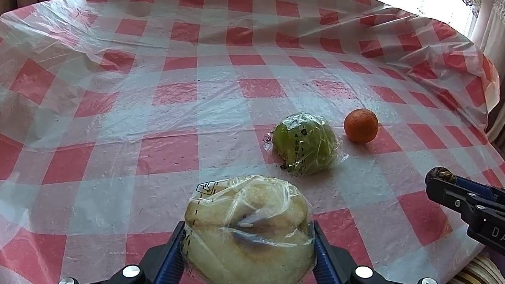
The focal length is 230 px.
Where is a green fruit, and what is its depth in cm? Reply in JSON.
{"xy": [305, 141], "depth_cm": 18.2}
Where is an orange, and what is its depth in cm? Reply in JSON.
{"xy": [360, 122], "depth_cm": 21.5}
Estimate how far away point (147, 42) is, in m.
0.363
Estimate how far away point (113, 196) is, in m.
0.167
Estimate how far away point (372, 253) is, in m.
0.148
